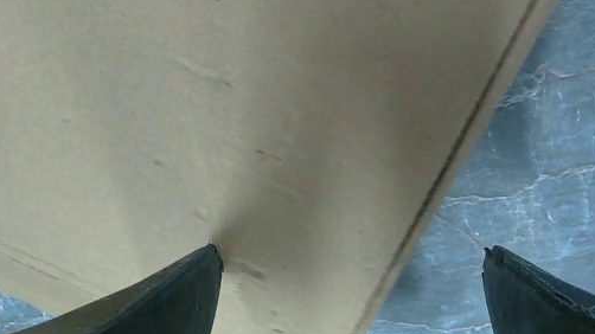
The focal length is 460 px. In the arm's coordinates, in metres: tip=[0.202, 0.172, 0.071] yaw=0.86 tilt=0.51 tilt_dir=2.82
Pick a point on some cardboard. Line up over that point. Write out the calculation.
Cardboard: pixel (154, 135)
Spot straight below the gripper: (379, 187)
Gap right in the picture ≈ -0.056 m
Gap up in the picture ≈ 0.041 m
Picture right, in the arm's axes = (cos(yaw), sin(yaw)) = (cos(0.86), sin(0.86)) = (0.652, 0.758)
Picture up, in the arm's axes = (-sin(yaw), cos(yaw)) = (-0.758, 0.652)
Move = gap right × picture right + gap up × picture up = -0.056 × (0.652, 0.758) + 0.041 × (-0.758, 0.652) = (-0.068, -0.016) m
Target = tip + move = (0.202, 0.172) + (-0.068, -0.016) = (0.134, 0.156) m
Distance to move = √((-0.068)² + (-0.016)²) = 0.070 m
Already lined up (within 0.02 m)? 0.070 ≥ 0.02, so no
